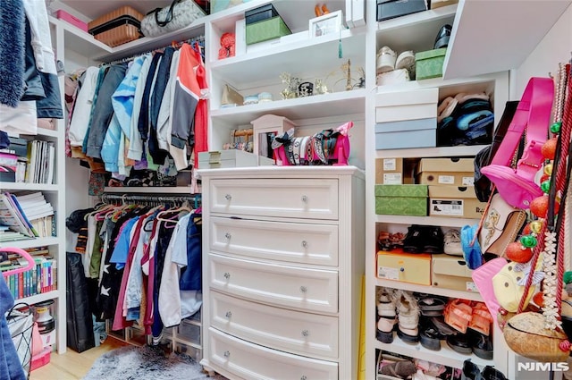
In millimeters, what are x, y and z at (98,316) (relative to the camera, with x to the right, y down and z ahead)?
(-1283, 869, 1692)

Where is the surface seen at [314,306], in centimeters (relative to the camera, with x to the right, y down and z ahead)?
(13, 53, 112)

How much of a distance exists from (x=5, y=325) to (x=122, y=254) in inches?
30.5

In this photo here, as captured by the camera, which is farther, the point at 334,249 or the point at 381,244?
the point at 381,244

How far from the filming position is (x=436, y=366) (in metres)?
1.17

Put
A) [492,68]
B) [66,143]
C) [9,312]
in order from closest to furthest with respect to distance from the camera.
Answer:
[492,68] < [9,312] < [66,143]

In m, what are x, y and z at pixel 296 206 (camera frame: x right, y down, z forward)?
(0.05, 0.08, 1.16)

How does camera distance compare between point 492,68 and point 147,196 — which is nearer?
point 492,68

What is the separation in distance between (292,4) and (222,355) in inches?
81.3

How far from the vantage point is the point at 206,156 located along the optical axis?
1.43m

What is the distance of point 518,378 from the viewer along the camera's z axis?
37.9 inches

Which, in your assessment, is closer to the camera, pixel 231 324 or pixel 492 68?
pixel 492 68

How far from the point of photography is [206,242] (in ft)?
4.61

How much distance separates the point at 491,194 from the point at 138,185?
7.26 feet

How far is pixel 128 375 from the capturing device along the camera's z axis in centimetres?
144

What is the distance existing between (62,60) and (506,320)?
8.24 ft

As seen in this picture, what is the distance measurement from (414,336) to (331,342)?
41 centimetres

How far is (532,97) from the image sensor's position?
0.68 meters

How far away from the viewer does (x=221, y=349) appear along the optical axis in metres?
1.34

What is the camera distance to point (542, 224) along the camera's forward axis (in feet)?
1.78

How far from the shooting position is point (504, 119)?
2.65 feet

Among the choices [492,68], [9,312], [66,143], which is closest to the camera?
[492,68]

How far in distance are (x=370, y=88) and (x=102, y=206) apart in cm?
216
